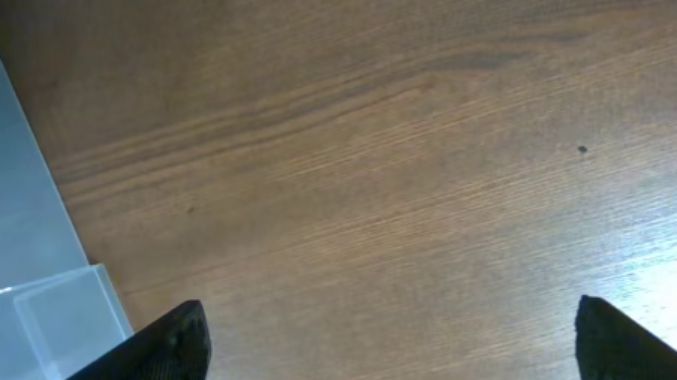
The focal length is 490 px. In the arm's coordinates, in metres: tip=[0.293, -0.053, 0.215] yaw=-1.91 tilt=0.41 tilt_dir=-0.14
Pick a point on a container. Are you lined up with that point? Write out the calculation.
Container: pixel (14, 308)
Where the gripper would land: (410, 192)
Gap right in the image ~ -0.285 m
Gap up in the image ~ -0.090 m
Image right, in the arm's axes = (cos(yaw), sin(yaw)) = (cos(-1.91), sin(-1.91)) = (-0.333, -0.943)
Image up, in the arm's axes = (-sin(yaw), cos(yaw)) = (0.943, -0.333)
Move = gap right * image right + gap up * image up = -0.285 * (-0.333, -0.943) + (-0.090) * (0.943, -0.333) = (0.010, 0.299) m
Target = tip + move = (0.293, -0.053) + (0.010, 0.299) = (0.303, 0.246) m
Length of the move = sqrt(0.010**2 + 0.299**2) = 0.299 m
Lined up (within 0.02 m)? 0.299 >= 0.02, so no
